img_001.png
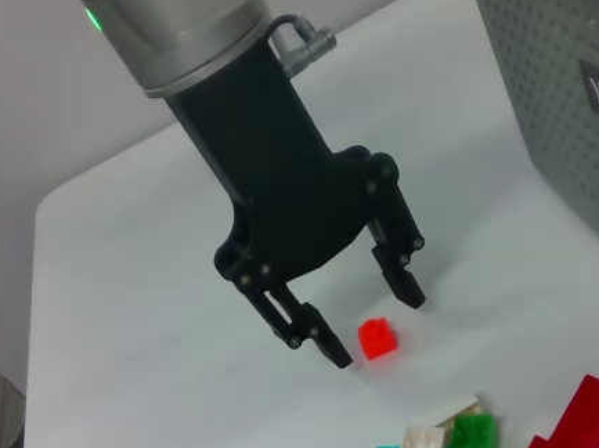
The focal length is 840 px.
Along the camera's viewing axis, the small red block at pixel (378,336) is 39.7 cm out.
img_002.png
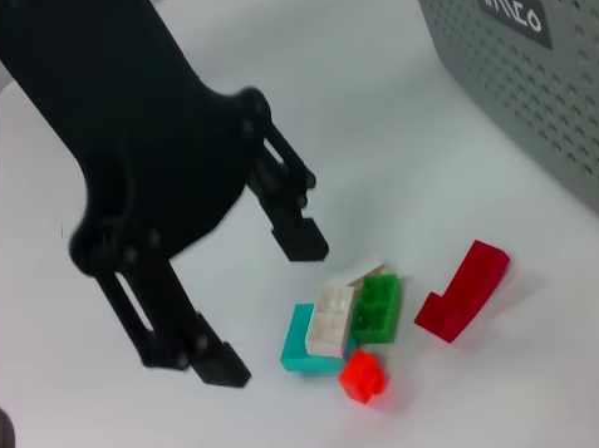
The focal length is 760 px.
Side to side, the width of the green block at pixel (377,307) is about 1.9 cm.
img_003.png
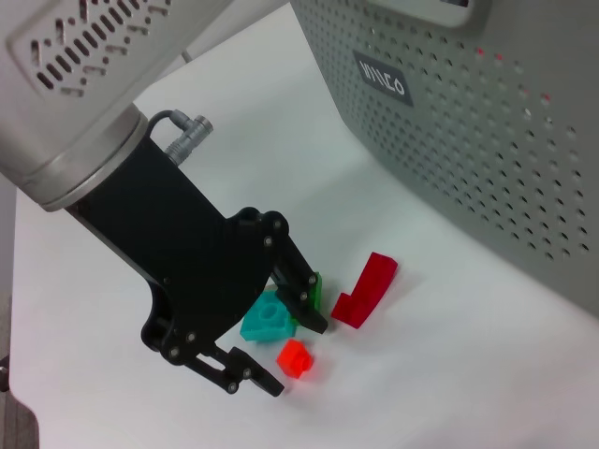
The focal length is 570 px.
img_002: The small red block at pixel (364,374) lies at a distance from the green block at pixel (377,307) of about 3.7 cm.
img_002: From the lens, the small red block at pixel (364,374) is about 31.3 cm away.
